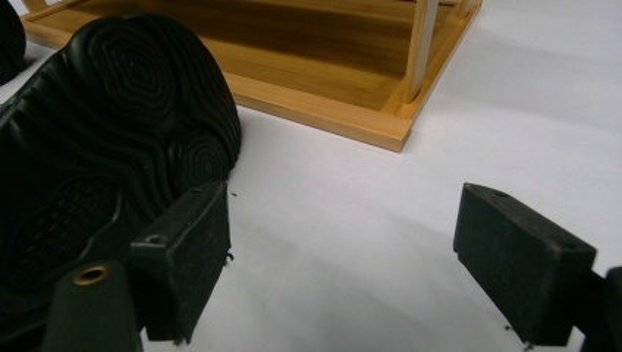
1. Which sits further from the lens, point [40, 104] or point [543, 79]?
point [543, 79]
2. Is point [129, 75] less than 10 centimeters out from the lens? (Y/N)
N
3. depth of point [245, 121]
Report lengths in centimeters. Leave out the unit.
21.4
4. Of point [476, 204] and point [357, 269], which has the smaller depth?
point [476, 204]
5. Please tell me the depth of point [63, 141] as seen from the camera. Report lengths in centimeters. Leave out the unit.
10.4
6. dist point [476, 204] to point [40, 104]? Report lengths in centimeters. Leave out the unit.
13.3
